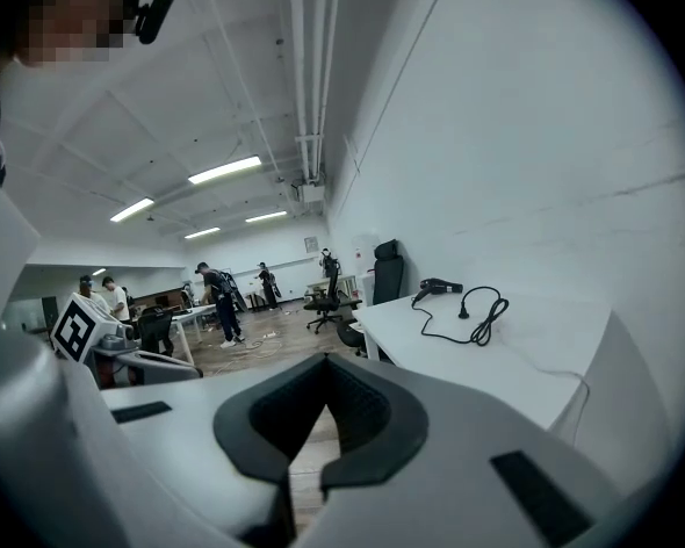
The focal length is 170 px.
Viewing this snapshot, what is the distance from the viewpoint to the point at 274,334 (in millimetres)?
3018

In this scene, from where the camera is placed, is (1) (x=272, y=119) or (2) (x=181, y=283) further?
(2) (x=181, y=283)

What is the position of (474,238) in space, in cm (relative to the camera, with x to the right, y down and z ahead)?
(64.4, -16.9, 74.6)

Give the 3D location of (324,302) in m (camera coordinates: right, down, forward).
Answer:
(-0.295, 0.471, 2.865)

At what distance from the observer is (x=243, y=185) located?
356.6 centimetres

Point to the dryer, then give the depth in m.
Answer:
(439, 287), 0.900 m

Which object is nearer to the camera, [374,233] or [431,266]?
[431,266]

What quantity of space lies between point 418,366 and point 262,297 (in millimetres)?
5299

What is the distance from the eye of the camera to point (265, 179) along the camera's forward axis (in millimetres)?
3626

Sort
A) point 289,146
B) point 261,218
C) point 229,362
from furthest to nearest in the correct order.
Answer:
point 261,218
point 289,146
point 229,362

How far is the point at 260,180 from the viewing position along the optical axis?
361.3 cm

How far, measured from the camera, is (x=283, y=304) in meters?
5.03

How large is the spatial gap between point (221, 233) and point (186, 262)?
5.480 feet

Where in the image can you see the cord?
[489,319]

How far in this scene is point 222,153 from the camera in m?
2.56

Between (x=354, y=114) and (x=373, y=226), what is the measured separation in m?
1.36

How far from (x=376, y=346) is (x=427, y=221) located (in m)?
0.84

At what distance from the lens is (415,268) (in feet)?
4.50

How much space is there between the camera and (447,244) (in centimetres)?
94.5
